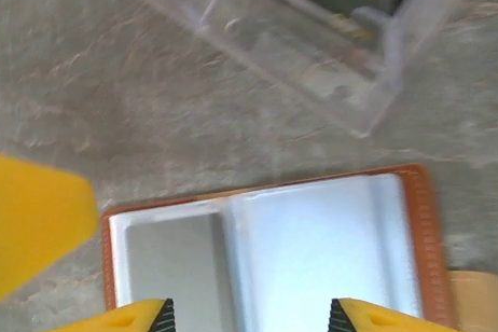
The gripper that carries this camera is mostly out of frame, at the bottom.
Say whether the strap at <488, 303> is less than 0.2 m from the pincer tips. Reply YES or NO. YES
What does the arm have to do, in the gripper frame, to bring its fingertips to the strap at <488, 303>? right: 0.083 m, then down: 0.037 m, then forward: 0.041 m
